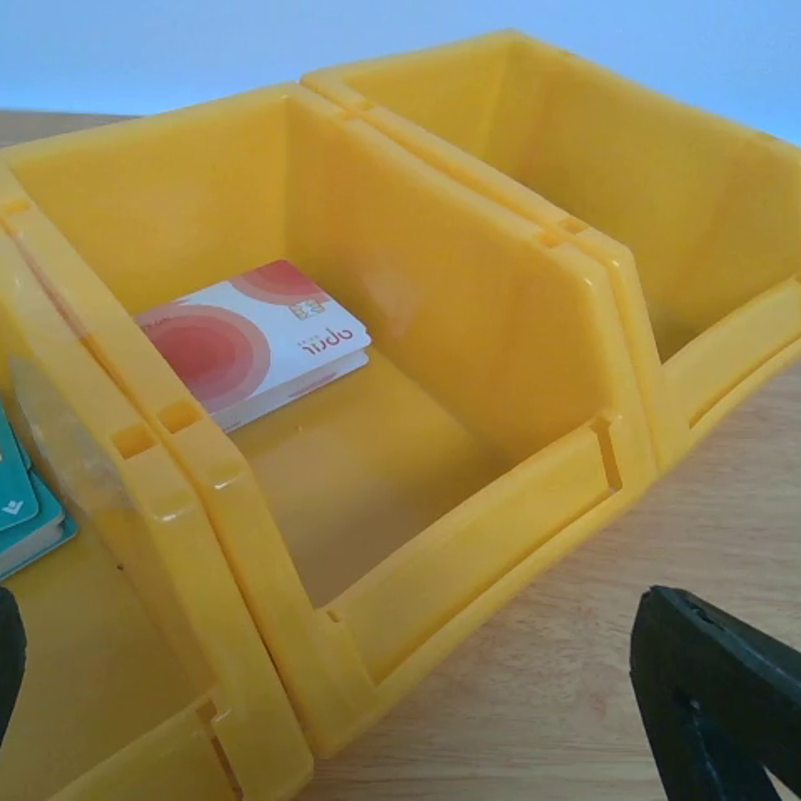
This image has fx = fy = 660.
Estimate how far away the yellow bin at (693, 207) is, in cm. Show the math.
Physical size ~ 17.9 cm
Edge pixels: (480, 37), (786, 364)
Size in pixels = sqrt((786 - 480)**2 + (364 - 37)**2) = 448 px
Distance from the camera = focal length * physical size / size in pixels = 660 * 17.9 / 448 = 26.4 cm
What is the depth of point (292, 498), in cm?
20.4
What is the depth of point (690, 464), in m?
0.225
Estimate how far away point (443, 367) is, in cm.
22.3
